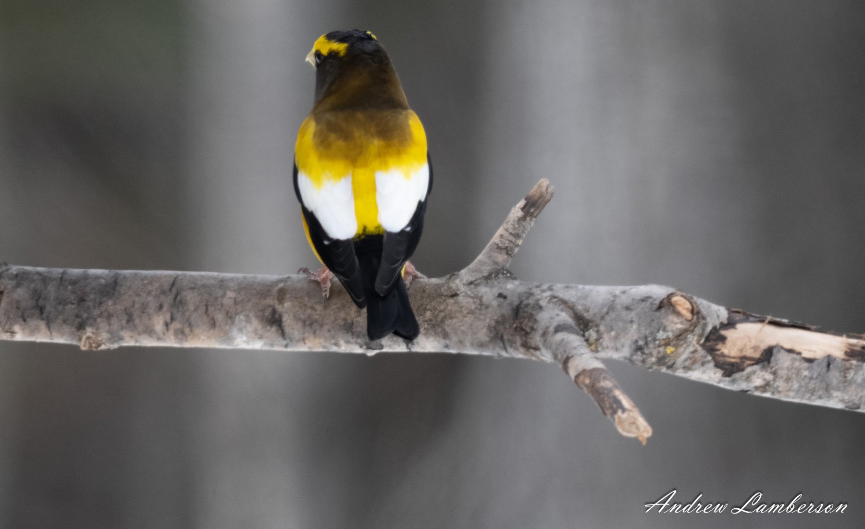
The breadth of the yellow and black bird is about 2.9 in.
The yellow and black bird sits 17.7 in from the camera.
